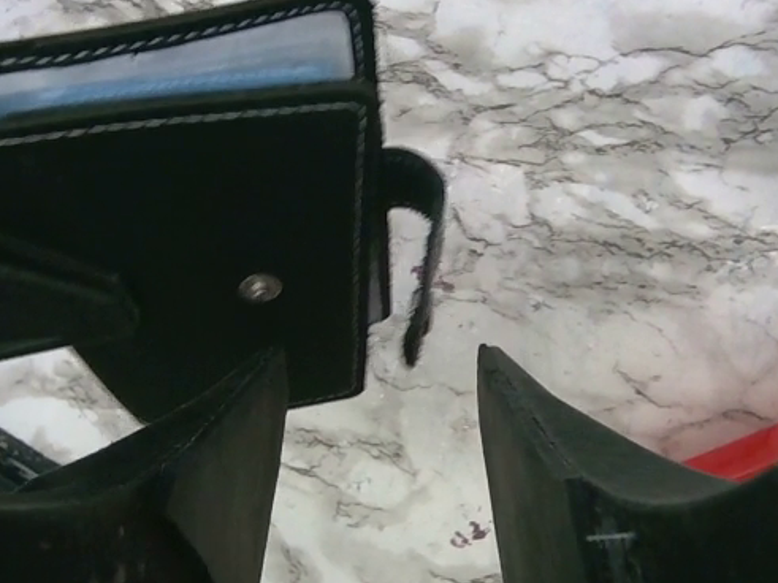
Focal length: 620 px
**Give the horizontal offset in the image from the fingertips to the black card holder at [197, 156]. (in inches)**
Left by 1.2 inches.

